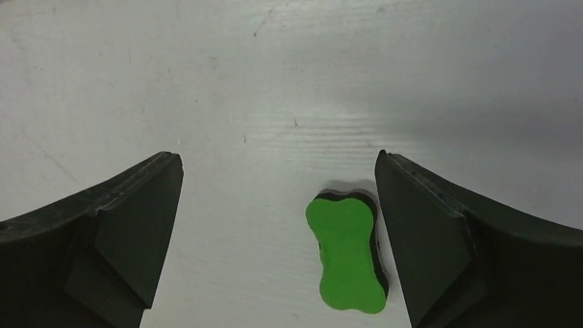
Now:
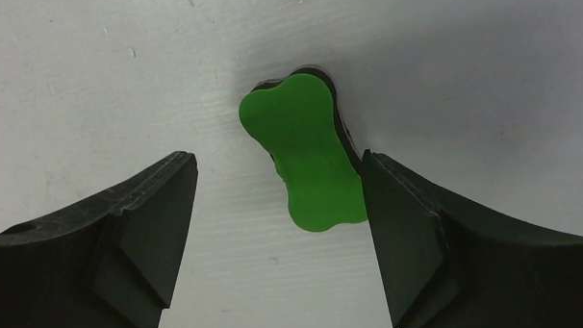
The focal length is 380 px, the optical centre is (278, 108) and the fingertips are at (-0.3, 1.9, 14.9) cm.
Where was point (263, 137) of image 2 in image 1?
[317, 230]
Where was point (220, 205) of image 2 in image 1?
[268, 262]
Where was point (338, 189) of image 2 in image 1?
[359, 284]
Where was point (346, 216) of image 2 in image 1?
[359, 306]
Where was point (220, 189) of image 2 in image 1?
[272, 250]
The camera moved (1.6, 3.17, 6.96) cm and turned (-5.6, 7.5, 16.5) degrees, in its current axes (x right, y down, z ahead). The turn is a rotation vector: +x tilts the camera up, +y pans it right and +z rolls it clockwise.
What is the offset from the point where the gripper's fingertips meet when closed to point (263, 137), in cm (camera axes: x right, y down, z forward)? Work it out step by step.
In image 1: (317, 230)
Lens distortion: small
With the camera's turn undone = (317, 230) rotated by (5.6, -7.5, -16.5) degrees = (294, 181)
Shift in y = 181 - 137 = 44 px
Pixels from centre = 181 - 108 = 73 px
Depth = (focal length * move down - pixels from centre * move ahead) / shift = (380 * 3.17 - 73 * 6.96) / 44 = (1204.6 - 508.08) / 44 = 696.52 / 44 = 15.8 cm
Right of the camera = (x - centre x) * depth / focal length = (263 - 278) * 15.8 / 380 = -0.6 cm
Down from the camera = (y - centre y) * depth / focal length = (137 - 108) * 15.8 / 380 = 1.2 cm
From the fingertips = (right, down, depth) - fingertips = (-0.6, 1.2, 15.8) - (-0.3, 1.9, 14.9) = (-0.3, -0.7, 0.9) cm
Would the fingertips close on that exact spot? maybe
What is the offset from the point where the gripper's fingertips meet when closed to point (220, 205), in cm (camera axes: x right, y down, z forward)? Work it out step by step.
In image 1: (268, 262)
Lens distortion: small
With the camera's turn undone = (268, 262) rotated by (5.6, -7.5, -16.5) degrees = (258, 225)
Shift in x = 258 - 220 = 38 px
Pixels from centre = 258 - 278 = -20 px
Depth = (focal length * move right - pixels from centre * move ahead) / shift = (380 * 1.6 - (-20) * 6.96) / 38 = (608 - (-139.2)) / 38 = 747.2 / 38 = 19.7 cm
Right of the camera = (x - centre x) * depth / focal length = (220 - 278) * 19.7 / 380 = -3.0 cm
Down from the camera = (y - centre y) * depth / focal length = (205 - 108) * 19.7 / 380 = 5.0 cm
From the fingertips = (right, down, depth) - fingertips = (-3.0, 5.0, 19.7) - (-0.3, 1.9, 14.9) = (-2.7, 3.1, 4.8) cm
Would the fingertips close on that exact spot? no
